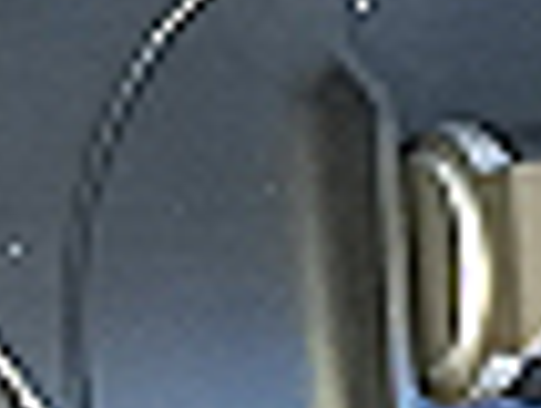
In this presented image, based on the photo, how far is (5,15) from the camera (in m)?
0.42

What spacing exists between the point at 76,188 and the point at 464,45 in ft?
0.77

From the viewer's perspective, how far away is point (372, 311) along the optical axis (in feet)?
1.36

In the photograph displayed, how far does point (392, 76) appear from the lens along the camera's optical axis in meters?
0.50

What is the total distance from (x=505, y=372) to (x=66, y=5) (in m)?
0.26

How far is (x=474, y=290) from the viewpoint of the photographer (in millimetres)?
365

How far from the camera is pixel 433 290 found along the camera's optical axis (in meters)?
0.39

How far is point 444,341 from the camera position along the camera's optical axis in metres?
0.39

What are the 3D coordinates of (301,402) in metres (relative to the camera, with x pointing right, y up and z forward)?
(0.015, -0.091, 0.415)

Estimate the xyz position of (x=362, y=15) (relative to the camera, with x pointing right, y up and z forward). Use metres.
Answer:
(0.052, 0.103, 0.504)

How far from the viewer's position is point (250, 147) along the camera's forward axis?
1.440ft

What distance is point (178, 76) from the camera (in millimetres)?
438

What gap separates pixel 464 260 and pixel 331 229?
0.271ft

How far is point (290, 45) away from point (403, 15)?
88mm

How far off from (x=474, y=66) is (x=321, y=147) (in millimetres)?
125

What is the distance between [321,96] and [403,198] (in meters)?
0.07

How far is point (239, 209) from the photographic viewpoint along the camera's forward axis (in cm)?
43.0

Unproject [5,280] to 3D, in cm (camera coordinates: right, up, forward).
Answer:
(-11.0, -3.3, 39.6)
